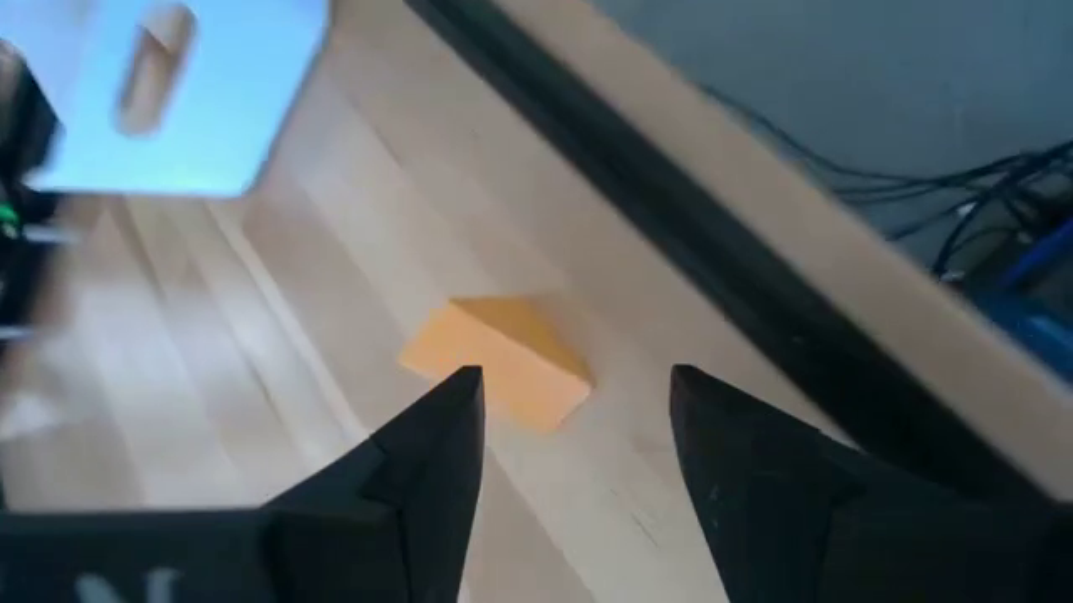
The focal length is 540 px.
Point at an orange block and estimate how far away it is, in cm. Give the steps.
Position in the image: (490, 332)
Endpoints: (432, 317), (587, 393)
Apparent size = √((587 - 432)² + (393 - 317)²) = 173 px
Physical size ≈ 5.8 cm
Depth = focal length · physical size / apparent size = 540 · 5.8 / 173 = 18.1 cm
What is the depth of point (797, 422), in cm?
7.7
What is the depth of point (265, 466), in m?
0.28
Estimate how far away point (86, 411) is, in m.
0.40
